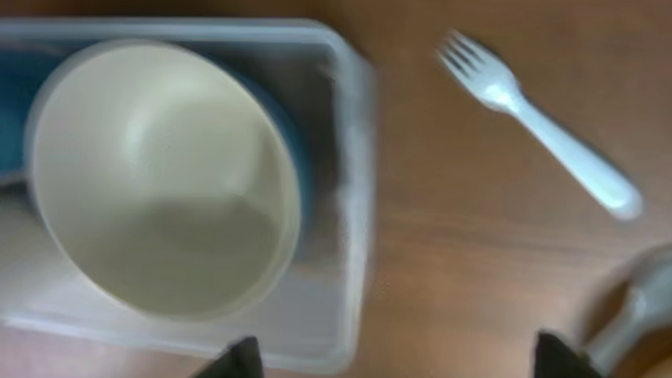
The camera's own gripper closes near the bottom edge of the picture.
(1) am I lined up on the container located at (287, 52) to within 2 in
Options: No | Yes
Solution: No
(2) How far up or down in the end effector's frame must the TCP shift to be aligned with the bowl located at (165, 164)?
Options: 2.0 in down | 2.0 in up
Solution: 2.0 in down
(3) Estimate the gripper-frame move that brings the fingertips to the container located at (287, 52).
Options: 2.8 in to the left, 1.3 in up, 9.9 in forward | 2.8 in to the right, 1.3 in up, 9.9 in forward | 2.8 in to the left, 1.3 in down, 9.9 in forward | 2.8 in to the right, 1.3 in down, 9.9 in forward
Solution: 2.8 in to the left, 1.3 in up, 9.9 in forward
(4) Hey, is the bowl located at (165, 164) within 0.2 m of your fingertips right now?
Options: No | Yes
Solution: No
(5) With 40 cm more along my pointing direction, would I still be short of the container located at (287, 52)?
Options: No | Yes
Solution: No
